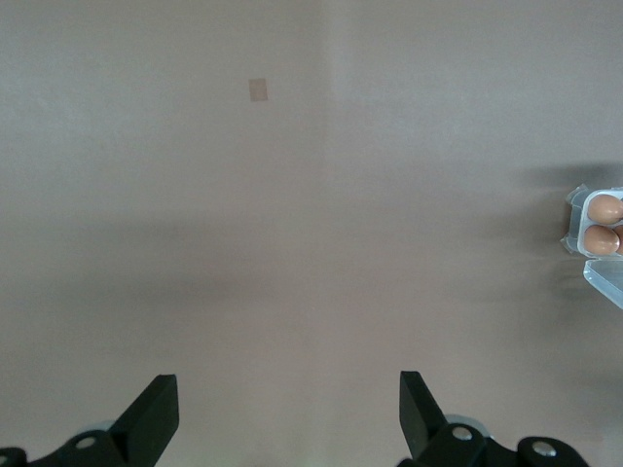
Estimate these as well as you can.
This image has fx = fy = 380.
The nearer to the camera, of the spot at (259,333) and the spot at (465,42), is the spot at (465,42).
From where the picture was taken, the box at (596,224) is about 54.3 cm away.
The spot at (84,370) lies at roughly 59.7 cm from the camera.
